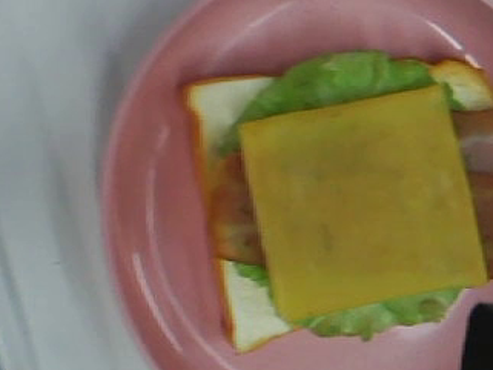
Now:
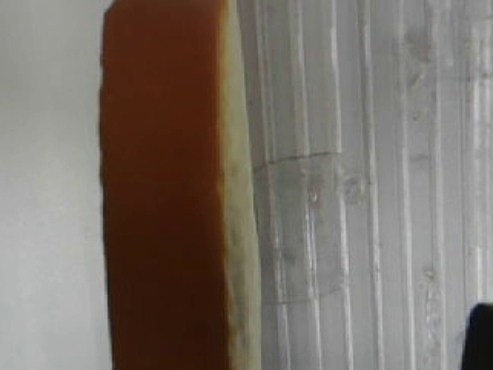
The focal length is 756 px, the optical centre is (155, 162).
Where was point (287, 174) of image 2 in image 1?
out of view
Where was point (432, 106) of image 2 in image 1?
out of view
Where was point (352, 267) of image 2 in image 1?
out of view
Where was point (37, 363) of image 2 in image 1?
out of view
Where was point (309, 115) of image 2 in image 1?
out of view
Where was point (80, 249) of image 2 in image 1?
out of view
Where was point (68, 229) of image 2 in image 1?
out of view
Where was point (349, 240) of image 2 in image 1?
out of view
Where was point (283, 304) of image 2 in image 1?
out of view
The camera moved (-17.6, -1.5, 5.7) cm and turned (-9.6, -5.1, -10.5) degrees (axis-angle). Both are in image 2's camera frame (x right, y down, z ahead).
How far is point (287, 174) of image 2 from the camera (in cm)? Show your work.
Match in image 1: out of view, so can't triangulate
Estimated depth ≈ 25.8 cm
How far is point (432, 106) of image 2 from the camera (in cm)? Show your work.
Match in image 1: out of view, so can't triangulate
Estimated depth ≈ 25.6 cm
